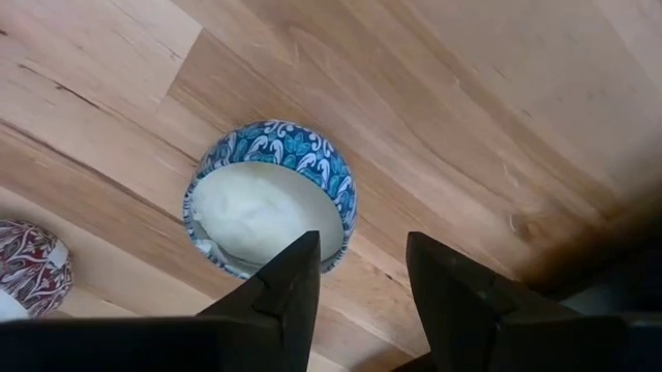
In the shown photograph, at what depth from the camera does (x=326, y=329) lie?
0.226 metres

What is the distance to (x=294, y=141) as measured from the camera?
0.120m

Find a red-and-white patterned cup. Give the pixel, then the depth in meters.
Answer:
[29,270], 0.168 meters

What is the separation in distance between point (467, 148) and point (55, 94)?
0.180 m

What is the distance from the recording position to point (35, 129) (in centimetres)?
15.3

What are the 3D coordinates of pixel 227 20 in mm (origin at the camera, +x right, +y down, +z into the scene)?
(-41, -62, 123)

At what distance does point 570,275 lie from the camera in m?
0.183

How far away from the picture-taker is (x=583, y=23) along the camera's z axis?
11.7 centimetres

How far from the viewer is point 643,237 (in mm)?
167

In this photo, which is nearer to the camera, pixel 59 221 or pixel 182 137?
pixel 182 137

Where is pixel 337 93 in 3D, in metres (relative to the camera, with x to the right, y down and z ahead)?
(0.000, -0.038, 0.136)

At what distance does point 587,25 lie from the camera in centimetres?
11.8

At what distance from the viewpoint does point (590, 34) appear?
11.9 centimetres

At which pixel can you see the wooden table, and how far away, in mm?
[454, 114], 138 mm

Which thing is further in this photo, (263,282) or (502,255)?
(502,255)

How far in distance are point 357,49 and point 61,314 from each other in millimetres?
267

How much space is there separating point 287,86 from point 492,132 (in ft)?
0.289

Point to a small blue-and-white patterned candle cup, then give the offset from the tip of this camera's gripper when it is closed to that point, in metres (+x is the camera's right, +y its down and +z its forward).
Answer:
(271, 196), offset (-0.035, -0.015, 0.014)

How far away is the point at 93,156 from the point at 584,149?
22.4 cm

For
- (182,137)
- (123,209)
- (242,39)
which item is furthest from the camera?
(123,209)
